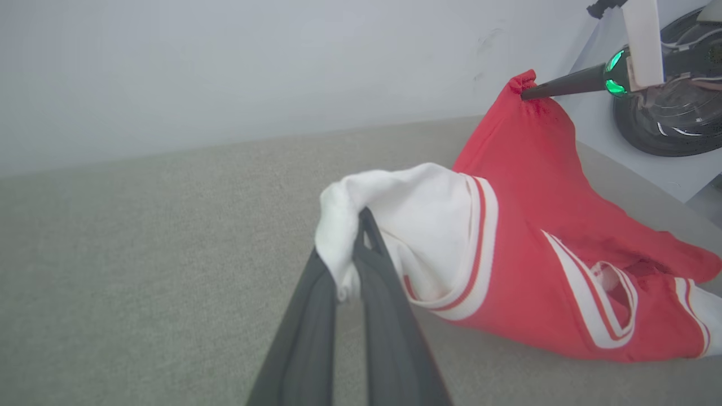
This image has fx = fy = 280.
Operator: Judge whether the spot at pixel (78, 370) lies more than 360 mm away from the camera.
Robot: No.
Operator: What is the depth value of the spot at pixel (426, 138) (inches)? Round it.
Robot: 17
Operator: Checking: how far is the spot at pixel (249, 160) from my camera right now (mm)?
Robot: 334
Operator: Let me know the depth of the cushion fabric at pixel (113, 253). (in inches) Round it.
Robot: 8
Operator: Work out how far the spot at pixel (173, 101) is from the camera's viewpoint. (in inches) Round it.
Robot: 17
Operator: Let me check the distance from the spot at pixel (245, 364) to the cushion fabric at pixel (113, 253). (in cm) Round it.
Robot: 14
